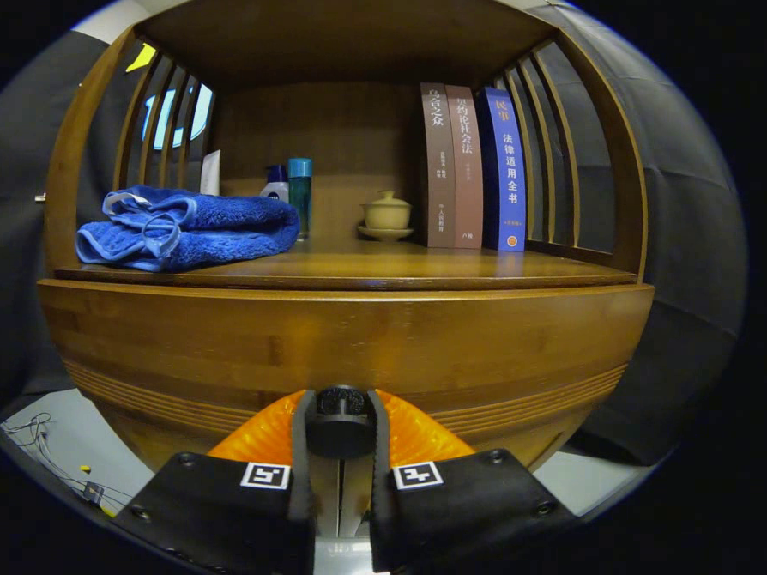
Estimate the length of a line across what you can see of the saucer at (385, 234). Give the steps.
Actual span: about 6.9 cm
Edges: (361, 232), (408, 235)
Span in pixels = sqrt((408 - 361)^2 + (235 - 232)^2) = 47 px
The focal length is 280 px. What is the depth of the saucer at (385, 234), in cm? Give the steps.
Depth = focal length * actual span / span in pixels = 280 * 6.9 / 47 = 41.1 cm
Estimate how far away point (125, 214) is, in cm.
18.7
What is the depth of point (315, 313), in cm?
13.1
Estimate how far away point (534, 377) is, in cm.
13.7
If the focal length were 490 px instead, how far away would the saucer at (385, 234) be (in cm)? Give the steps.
Depth = focal length * actual span / span in pixels = 490 * 6.9 / 47 = 71.9 cm
